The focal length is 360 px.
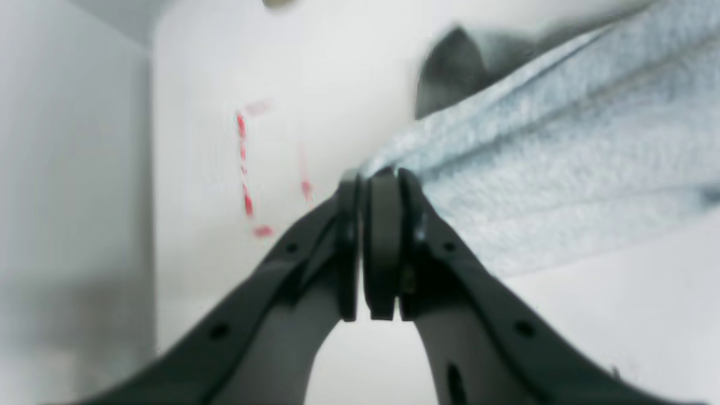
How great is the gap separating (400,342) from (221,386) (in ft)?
0.874

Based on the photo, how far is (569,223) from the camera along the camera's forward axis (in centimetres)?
25.2

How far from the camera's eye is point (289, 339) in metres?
0.075

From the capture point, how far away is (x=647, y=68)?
239 millimetres

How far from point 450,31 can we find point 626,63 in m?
0.149

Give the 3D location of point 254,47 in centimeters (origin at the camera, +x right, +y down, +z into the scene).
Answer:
(-13.4, -19.7, 46.4)

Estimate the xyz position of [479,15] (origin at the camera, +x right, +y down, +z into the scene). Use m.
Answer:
(0.109, -0.170, 0.322)

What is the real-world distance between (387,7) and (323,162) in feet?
0.572

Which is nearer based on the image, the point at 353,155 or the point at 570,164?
the point at 570,164

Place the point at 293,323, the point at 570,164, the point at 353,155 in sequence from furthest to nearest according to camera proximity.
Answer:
the point at 353,155 > the point at 570,164 > the point at 293,323

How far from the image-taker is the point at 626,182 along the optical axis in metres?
0.241

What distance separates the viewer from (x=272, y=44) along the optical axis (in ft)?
1.477

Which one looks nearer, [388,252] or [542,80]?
[388,252]

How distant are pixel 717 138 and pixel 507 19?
0.595 ft

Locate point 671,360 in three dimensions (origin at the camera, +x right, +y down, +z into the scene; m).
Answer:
(0.206, 0.104, 0.219)

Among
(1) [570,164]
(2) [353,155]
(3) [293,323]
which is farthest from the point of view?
(2) [353,155]

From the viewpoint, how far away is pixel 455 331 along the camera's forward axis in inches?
2.93

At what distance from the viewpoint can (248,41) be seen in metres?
0.473

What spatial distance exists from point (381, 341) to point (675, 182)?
9.75 inches

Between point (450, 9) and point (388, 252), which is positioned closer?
point (388, 252)

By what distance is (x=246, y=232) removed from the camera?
39.9 centimetres

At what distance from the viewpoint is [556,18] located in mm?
289

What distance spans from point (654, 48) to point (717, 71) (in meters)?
0.041
